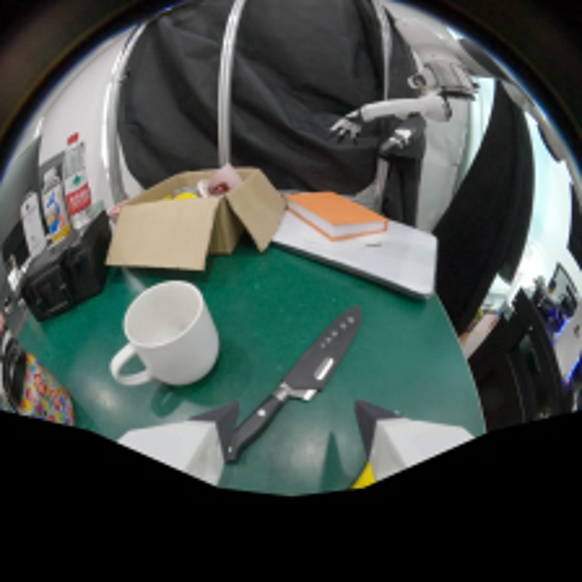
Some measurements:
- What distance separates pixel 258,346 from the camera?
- around 269 millimeters
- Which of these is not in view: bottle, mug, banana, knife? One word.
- banana
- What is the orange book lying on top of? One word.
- laptop
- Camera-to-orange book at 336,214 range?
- around 459 millimeters
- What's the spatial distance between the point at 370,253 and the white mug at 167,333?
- around 358 millimeters
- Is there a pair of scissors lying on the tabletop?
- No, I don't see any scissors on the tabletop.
